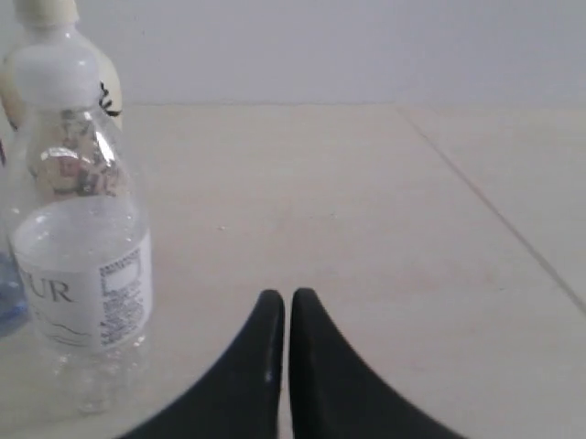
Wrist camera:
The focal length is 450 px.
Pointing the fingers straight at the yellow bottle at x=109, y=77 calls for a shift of 0.106 meters to the left and 0.047 meters up.
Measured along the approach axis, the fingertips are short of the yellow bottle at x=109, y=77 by 0.180 meters.
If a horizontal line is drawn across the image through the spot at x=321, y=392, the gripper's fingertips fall above it.
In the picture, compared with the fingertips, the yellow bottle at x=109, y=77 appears higher.
